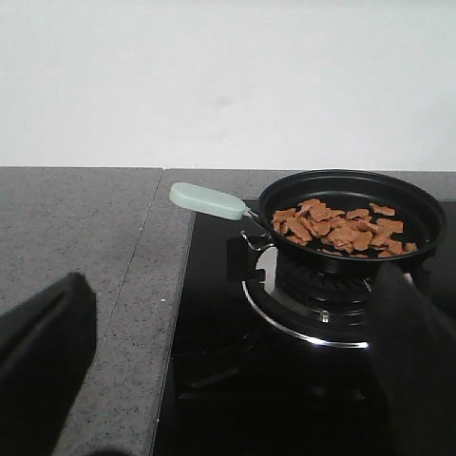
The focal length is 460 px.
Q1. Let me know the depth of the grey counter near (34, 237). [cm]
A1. Close to 54 cm.

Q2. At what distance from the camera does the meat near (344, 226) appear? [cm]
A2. It's roughly 42 cm from the lens.

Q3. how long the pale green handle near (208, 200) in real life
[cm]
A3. I'd put the pale green handle near (208, 200) at 7 cm.

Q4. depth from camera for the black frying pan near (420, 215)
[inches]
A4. About 17 in from the camera.

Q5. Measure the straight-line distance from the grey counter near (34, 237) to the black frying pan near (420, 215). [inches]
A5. roughly 17 in

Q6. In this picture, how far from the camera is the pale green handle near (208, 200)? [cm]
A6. 38 cm from the camera.

